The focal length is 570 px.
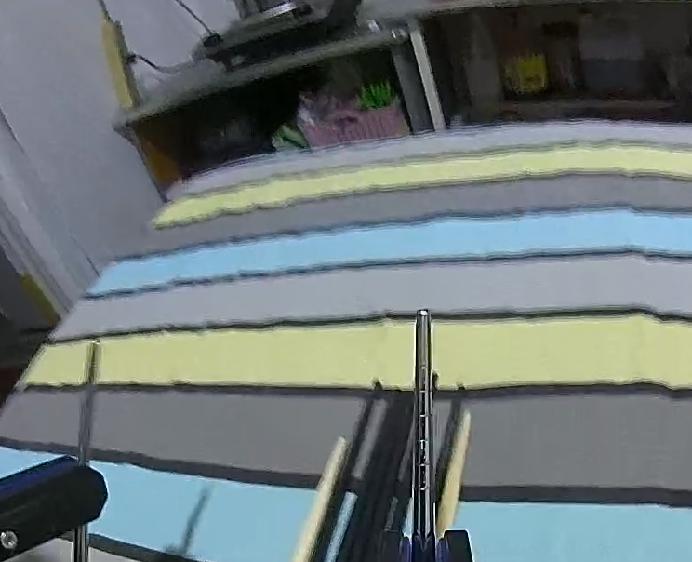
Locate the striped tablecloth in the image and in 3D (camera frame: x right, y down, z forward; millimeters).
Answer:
(606,359), at (117, 32, 237)

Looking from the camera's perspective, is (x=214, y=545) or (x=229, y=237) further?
(x=229, y=237)

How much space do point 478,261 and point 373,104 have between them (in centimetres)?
92.1

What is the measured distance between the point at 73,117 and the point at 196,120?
1.148 feet

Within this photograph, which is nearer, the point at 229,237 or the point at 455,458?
the point at 455,458

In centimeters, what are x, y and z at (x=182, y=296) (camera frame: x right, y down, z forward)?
(-11.9, 0.8, 40.8)

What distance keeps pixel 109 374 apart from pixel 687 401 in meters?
0.342

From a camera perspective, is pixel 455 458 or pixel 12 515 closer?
pixel 12 515

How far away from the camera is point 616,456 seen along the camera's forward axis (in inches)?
7.75

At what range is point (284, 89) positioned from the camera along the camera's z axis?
1.346 meters

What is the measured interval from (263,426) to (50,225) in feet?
3.707

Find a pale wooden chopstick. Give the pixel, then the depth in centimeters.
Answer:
(319, 515), 22.2 centimeters

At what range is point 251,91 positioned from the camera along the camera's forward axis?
1.380 metres

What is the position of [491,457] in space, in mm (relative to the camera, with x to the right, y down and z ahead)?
(58, 70, 217)

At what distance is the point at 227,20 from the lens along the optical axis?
5.076 ft

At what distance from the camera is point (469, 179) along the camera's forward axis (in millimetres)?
414

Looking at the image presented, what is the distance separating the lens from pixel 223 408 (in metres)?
0.295

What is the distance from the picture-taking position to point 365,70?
3.821ft

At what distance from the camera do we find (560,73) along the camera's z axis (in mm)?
1292
